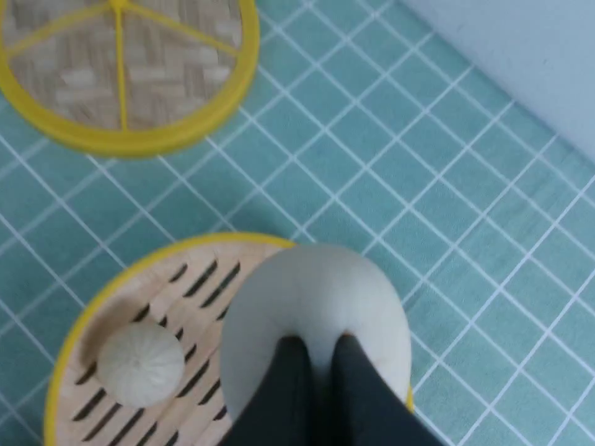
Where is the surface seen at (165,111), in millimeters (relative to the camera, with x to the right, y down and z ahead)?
(-106, -90, 456)

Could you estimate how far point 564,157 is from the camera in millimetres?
500

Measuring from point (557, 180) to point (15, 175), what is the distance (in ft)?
1.486

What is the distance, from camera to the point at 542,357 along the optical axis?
0.434 m

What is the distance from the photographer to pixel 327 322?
0.111 metres

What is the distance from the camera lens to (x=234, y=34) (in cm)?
48.0

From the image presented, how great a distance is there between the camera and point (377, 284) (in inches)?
4.82

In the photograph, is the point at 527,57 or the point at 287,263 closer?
the point at 287,263

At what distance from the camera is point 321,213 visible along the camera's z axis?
0.461 m

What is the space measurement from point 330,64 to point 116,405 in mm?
336

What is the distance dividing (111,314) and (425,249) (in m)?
0.246

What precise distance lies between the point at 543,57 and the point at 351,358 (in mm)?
437

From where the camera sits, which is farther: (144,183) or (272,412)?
(144,183)

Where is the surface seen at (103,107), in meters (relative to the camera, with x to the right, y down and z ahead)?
(-0.156, -0.093, 0.454)

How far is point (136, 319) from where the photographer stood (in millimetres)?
377

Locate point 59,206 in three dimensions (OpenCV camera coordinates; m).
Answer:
(-0.189, -0.013, 0.447)

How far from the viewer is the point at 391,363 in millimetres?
119

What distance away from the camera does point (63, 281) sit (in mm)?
425

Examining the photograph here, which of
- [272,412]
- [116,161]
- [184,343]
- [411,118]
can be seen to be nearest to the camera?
[272,412]

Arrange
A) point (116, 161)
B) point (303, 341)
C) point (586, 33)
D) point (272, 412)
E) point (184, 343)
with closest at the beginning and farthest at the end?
point (272, 412)
point (303, 341)
point (184, 343)
point (586, 33)
point (116, 161)

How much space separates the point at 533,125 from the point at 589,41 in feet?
0.333

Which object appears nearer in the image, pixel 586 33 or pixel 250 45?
pixel 586 33

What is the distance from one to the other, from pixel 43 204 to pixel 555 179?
1.402 feet
